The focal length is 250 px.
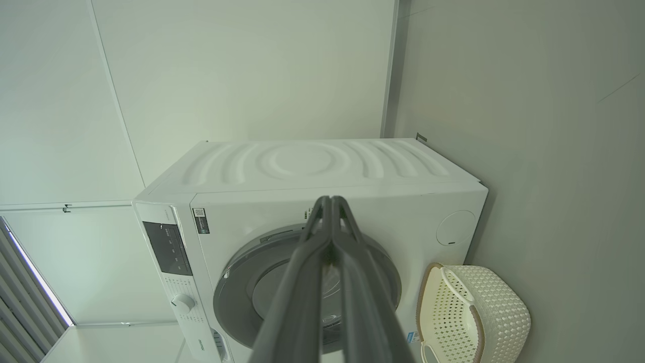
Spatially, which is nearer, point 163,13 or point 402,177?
point 402,177

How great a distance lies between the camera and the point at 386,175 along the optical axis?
2.114ft

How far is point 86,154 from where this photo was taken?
3.438ft

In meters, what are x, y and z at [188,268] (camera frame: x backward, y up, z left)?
(-0.578, -0.159, 0.315)

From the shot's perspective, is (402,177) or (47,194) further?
(47,194)

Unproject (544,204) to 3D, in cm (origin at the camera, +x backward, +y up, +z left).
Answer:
(-46.3, -0.7, -43.1)

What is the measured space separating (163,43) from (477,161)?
1.161 meters

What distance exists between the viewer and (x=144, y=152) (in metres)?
1.064

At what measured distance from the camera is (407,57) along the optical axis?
998mm

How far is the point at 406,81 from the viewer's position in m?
1.010

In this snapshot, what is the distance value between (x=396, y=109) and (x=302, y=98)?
429 millimetres

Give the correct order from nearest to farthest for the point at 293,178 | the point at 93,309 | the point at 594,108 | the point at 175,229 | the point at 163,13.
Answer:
the point at 594,108
the point at 175,229
the point at 293,178
the point at 163,13
the point at 93,309

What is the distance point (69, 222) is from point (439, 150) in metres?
1.692

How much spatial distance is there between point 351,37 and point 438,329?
109.2 cm

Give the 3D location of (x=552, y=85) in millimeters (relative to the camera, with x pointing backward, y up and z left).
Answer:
(-440, 216, -431)

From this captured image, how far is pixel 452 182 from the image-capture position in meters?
0.619

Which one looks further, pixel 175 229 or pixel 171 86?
pixel 171 86

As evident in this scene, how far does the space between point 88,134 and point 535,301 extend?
63.14 inches

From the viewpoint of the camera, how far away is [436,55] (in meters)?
0.804

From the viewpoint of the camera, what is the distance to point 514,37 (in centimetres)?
51.3

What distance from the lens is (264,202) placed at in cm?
53.3

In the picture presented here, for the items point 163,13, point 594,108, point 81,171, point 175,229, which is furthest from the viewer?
point 81,171

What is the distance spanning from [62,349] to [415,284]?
6.311ft
